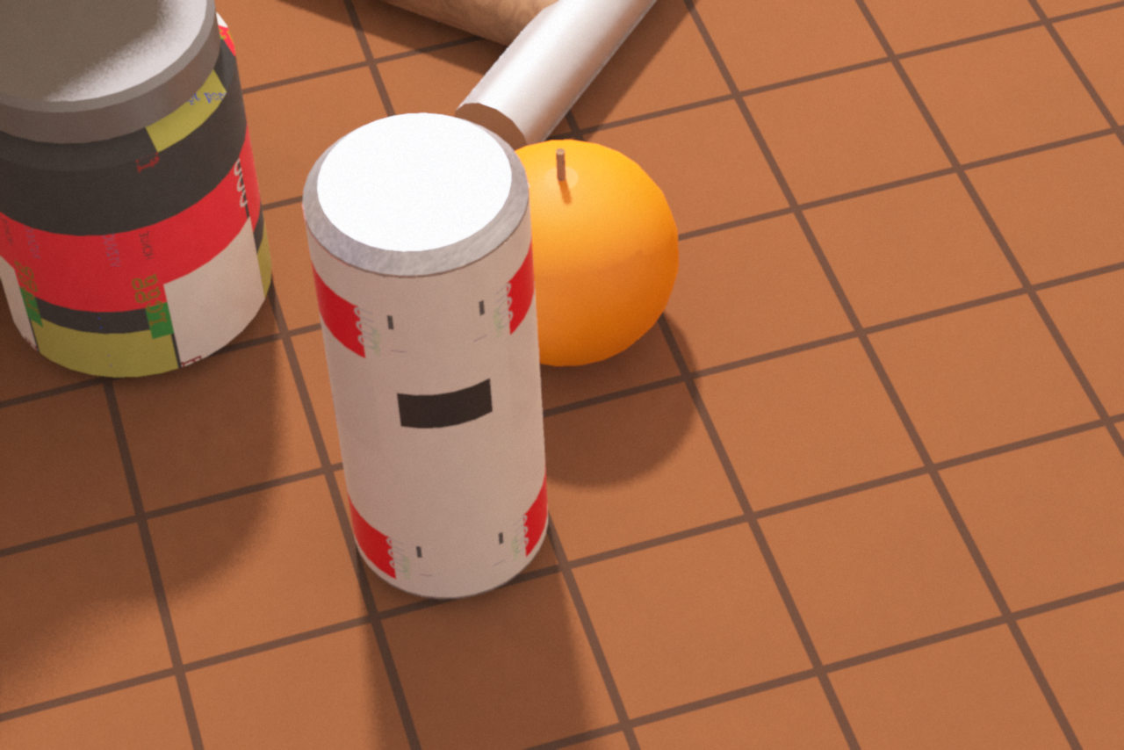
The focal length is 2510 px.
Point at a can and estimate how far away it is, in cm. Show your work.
Position in the image: (432, 349)
Edge pixels: (328, 362), (537, 350)
Span in pixels = √((537 − 328)² + (362 − 350)²) = 209 px
True span ≈ 5.1 cm
Distance = focal length × true span / span in pixels = 2510 × 5.1 / 209 = 61.2 cm
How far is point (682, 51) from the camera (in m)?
0.809
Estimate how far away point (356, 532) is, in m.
0.669
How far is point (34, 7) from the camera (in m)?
0.668
